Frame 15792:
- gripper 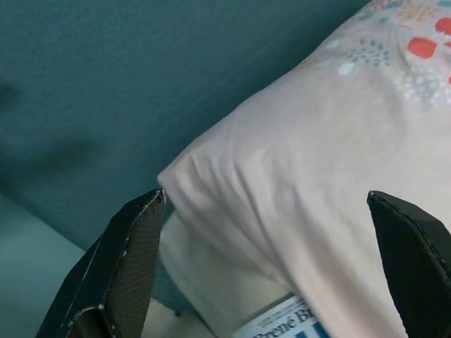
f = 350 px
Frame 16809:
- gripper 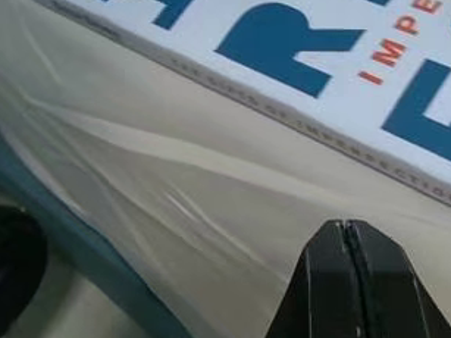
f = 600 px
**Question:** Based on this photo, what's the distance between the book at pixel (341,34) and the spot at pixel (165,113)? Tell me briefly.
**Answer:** About 6.7 centimetres apart.

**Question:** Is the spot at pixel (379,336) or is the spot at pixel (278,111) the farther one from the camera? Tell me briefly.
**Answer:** Probably the spot at pixel (278,111).

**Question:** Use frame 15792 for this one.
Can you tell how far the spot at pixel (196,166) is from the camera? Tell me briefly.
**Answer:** The depth is 38.7 centimetres.

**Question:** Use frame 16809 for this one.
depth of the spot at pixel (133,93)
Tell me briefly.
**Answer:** About 21.7 centimetres.

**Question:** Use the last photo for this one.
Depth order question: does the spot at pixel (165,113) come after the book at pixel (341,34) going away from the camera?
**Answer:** Yes.

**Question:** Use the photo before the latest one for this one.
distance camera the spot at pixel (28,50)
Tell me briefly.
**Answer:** 29.3 centimetres or so.

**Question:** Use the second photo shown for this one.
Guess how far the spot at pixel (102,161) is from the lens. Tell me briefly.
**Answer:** I'd say 26.2 centimetres.

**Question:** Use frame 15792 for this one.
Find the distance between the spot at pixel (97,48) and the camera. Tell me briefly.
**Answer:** About 33.6 centimetres from the camera.

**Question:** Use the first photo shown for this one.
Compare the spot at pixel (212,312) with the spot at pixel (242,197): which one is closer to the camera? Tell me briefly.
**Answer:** The spot at pixel (242,197) is closest.

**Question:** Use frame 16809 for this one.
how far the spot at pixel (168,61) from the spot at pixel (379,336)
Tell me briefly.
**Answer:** It comes to 14.5 centimetres.

